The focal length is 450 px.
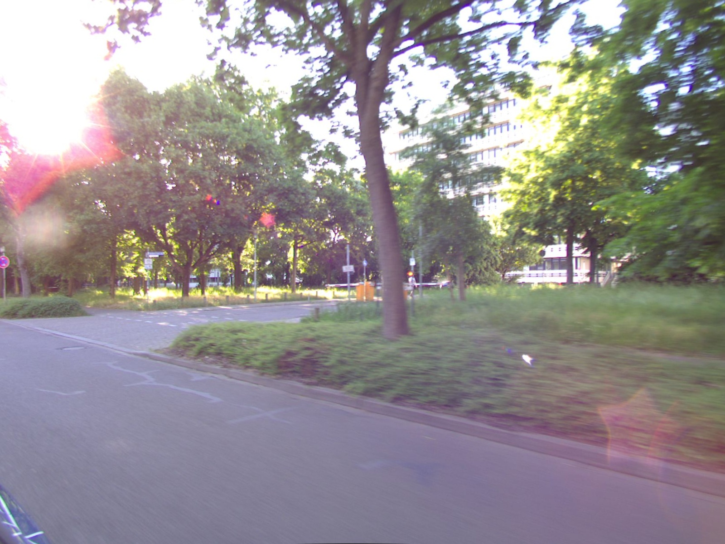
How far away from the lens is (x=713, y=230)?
764 centimetres

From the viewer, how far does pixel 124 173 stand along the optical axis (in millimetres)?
21852

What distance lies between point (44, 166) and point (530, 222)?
2426 cm

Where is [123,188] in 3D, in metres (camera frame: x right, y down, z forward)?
(-12.48, -4.25, 23.42)

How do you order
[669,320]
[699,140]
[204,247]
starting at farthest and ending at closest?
[204,247], [669,320], [699,140]

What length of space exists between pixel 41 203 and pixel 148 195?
804cm

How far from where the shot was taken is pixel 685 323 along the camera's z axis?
32.8ft

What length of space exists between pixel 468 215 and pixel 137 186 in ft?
53.5

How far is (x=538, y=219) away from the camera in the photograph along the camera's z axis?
21.6 m

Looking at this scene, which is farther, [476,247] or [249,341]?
[476,247]

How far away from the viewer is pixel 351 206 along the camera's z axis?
98.4 ft

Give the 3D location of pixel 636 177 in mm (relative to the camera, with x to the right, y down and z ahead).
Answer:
(15108, -5034, 25113)

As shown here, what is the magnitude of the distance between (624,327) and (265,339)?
7393 millimetres

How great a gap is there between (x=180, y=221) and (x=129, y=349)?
14149 mm

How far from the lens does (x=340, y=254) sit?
41798 millimetres

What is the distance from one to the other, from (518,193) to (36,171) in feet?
79.1

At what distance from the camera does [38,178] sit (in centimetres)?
2500

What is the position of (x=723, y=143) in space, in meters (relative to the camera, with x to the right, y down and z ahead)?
(6.03, -2.09, 7.63)

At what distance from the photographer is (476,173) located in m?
14.8

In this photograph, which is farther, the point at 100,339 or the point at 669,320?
the point at 100,339

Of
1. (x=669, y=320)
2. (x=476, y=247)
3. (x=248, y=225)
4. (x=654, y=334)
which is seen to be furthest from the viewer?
(x=248, y=225)

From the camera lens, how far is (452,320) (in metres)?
12.1
